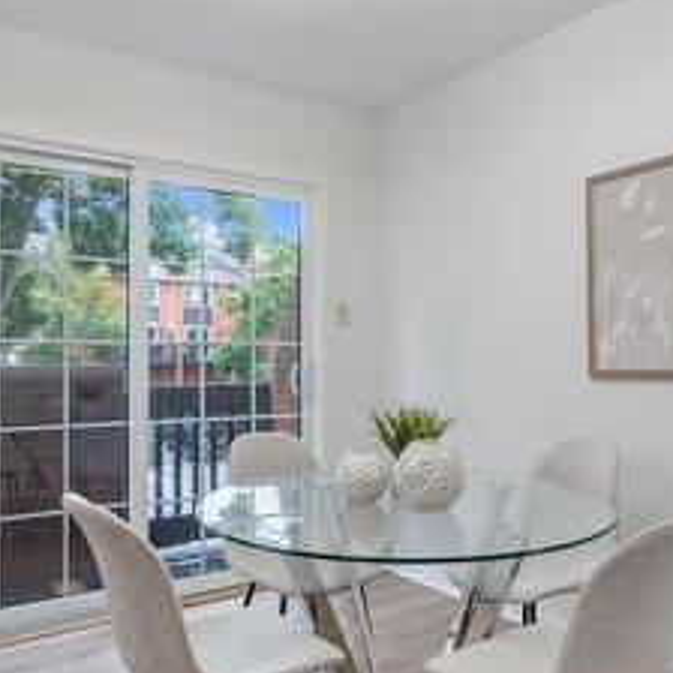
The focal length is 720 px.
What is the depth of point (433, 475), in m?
2.037
